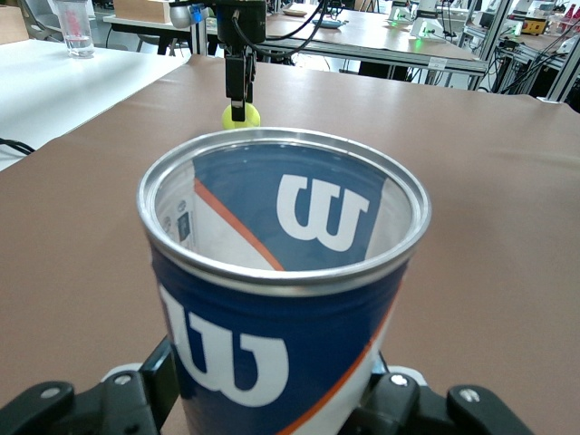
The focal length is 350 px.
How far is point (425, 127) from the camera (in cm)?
77.0
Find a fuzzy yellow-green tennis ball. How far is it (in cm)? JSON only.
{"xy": [252, 115], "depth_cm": 59.1}
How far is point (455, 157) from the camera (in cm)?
64.8
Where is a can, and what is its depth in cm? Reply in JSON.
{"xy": [285, 231], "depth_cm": 14.7}
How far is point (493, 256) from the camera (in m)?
0.412
